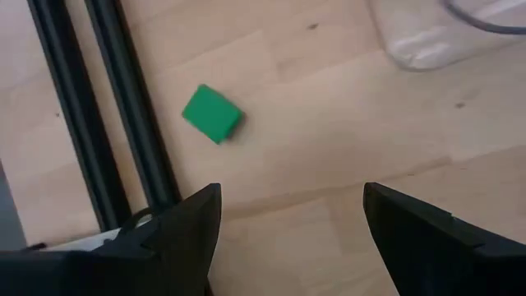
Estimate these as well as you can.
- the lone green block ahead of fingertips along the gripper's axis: 4 inches
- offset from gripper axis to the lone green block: left 2 inches / up 0 inches
